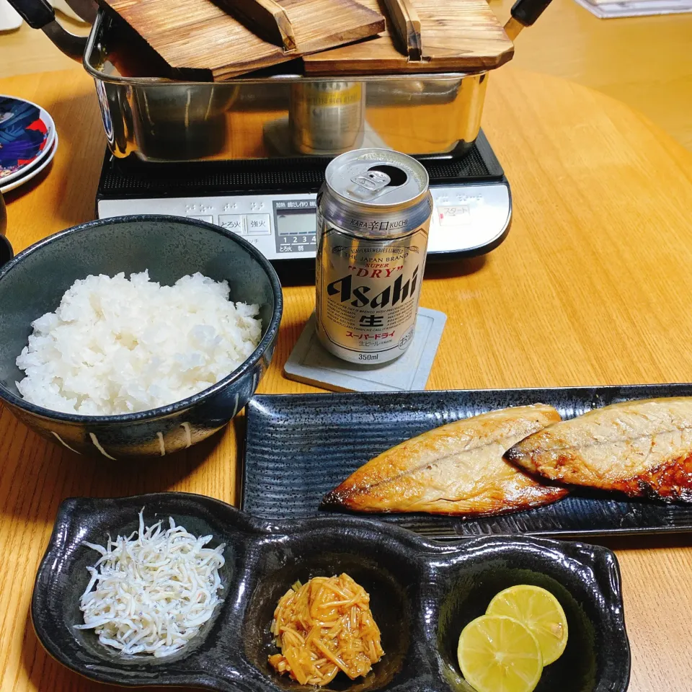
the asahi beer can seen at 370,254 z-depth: 56.6 cm
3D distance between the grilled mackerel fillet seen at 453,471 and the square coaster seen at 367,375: 11.0 cm
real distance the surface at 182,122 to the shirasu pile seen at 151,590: 31.6 cm
